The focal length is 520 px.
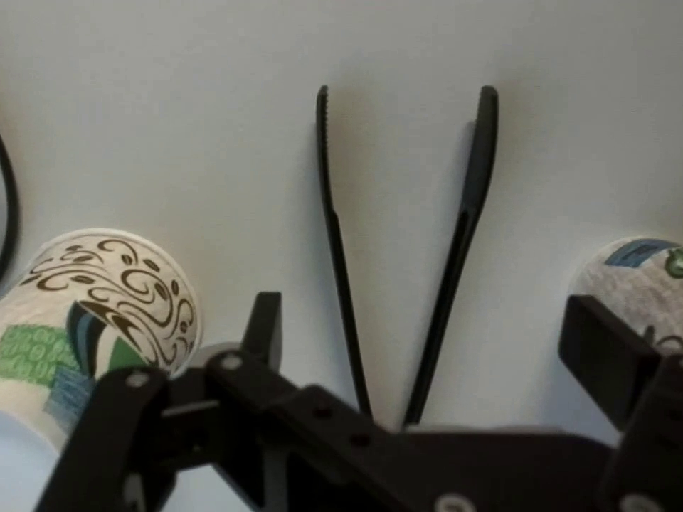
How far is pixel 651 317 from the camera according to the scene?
0.200 meters

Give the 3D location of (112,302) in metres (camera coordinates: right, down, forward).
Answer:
(-0.089, 0.018, 0.199)

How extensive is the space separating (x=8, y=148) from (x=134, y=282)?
0.087 meters

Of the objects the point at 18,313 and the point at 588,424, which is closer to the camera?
the point at 18,313

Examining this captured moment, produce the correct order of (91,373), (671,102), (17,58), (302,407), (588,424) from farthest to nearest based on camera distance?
1. (588,424)
2. (671,102)
3. (17,58)
4. (91,373)
5. (302,407)

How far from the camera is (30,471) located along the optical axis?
0.155 meters

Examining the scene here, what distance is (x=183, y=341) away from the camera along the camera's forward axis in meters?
0.238

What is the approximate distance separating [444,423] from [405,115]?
0.541 ft

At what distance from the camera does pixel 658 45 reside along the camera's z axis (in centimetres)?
23.2

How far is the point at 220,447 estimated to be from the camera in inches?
4.54

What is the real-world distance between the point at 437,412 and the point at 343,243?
109 millimetres

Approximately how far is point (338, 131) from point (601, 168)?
124 millimetres

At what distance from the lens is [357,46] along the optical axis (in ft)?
0.737

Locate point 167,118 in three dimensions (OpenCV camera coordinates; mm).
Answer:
(-77, -61, 229)

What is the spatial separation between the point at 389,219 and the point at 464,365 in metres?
0.090

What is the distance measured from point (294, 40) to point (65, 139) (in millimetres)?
111

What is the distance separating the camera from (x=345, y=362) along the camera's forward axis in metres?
0.271

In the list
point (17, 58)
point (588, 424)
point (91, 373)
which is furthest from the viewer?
point (588, 424)

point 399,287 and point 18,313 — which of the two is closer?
point 18,313

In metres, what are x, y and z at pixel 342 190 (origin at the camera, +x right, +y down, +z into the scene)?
(0.000, -0.030, 0.243)

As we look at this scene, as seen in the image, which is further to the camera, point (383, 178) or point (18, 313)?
point (383, 178)

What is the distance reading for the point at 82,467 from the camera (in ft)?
0.271

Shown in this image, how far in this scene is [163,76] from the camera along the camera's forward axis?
224 millimetres
